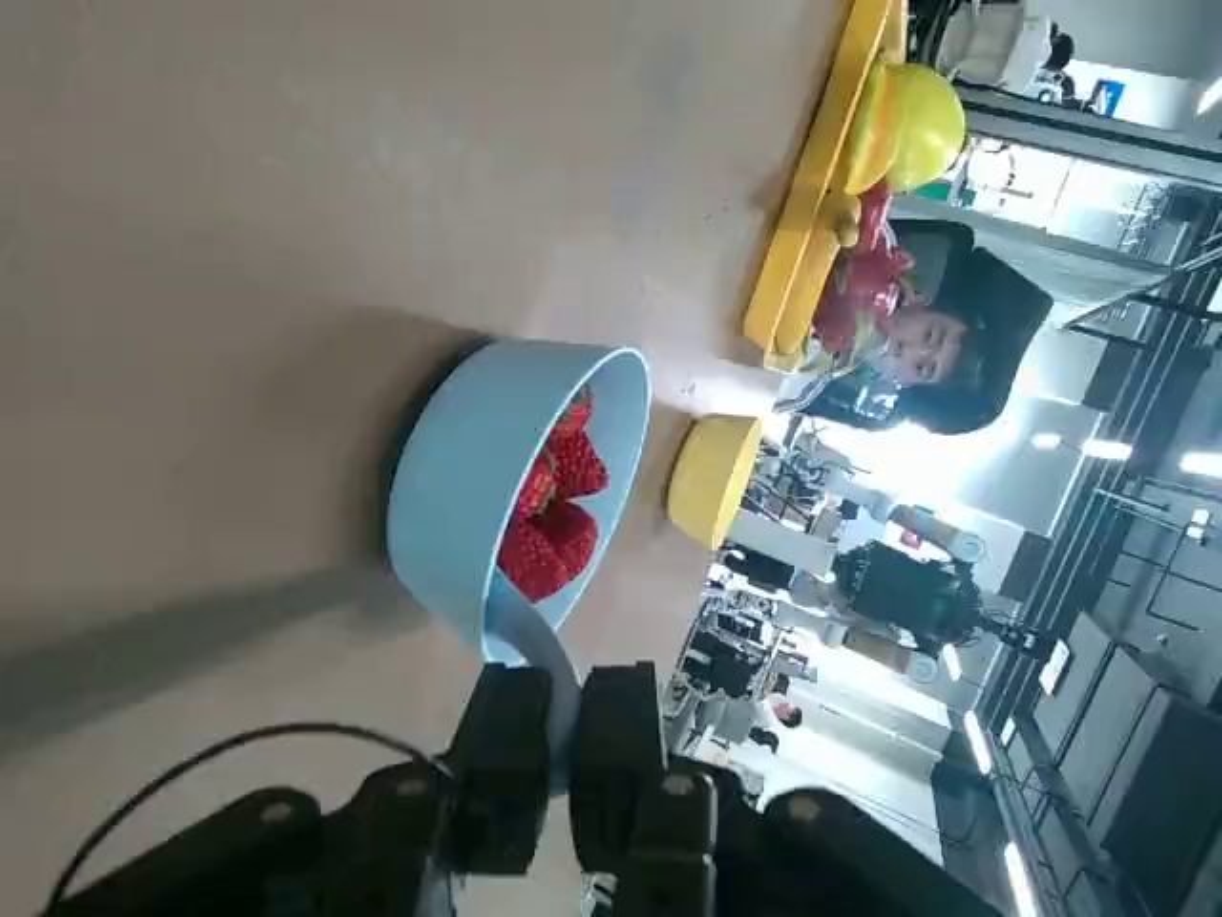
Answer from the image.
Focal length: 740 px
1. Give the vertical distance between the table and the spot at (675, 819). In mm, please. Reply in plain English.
It's 125 mm up.
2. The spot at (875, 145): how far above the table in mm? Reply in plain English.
It's 57 mm up.
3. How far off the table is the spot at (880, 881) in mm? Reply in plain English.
It's 150 mm up.
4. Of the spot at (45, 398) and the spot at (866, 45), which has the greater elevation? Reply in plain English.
The spot at (866, 45) is higher.
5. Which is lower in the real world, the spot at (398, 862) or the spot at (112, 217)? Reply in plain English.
The spot at (112, 217) is lower.
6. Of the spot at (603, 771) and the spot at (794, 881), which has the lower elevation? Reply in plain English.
The spot at (603, 771) is lower.
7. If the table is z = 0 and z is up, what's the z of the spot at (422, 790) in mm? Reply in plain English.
Its height is 93 mm.
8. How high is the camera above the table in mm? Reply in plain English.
It's 129 mm up.
